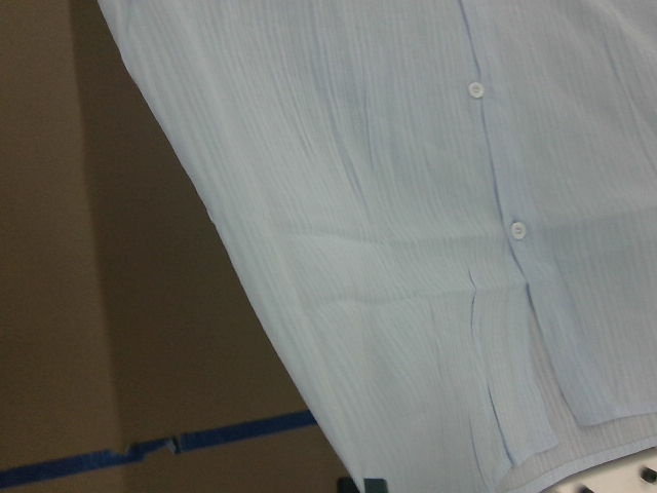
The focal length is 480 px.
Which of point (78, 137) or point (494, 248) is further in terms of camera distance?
point (494, 248)

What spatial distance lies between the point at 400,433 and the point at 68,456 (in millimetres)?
173

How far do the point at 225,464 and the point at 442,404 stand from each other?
4.90 inches

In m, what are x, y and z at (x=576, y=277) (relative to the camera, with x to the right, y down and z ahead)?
(0.167, 0.019, 0.323)

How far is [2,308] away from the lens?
0.252 m

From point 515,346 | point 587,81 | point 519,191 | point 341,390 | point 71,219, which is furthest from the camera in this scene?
point 587,81

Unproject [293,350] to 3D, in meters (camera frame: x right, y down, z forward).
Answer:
(-0.016, 0.046, 0.218)

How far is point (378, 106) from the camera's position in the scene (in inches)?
11.19

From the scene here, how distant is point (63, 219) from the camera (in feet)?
0.865

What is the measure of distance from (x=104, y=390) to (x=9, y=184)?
123mm

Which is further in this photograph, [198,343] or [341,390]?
[198,343]

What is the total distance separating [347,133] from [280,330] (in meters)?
0.122

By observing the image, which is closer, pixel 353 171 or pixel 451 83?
pixel 353 171

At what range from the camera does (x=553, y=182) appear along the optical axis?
1.071ft

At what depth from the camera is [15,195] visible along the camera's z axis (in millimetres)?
259

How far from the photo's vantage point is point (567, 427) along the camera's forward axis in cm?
30.0

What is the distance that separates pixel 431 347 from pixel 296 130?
0.462ft

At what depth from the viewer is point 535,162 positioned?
0.323 metres

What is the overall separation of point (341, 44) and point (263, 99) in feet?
0.204

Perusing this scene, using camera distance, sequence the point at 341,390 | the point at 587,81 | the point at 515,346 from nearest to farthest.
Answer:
1. the point at 341,390
2. the point at 515,346
3. the point at 587,81

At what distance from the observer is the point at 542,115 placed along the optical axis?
332 mm

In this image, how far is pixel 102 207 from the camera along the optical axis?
0.268 meters

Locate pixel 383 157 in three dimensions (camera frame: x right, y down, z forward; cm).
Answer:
(3.2, -5.4, 28.1)
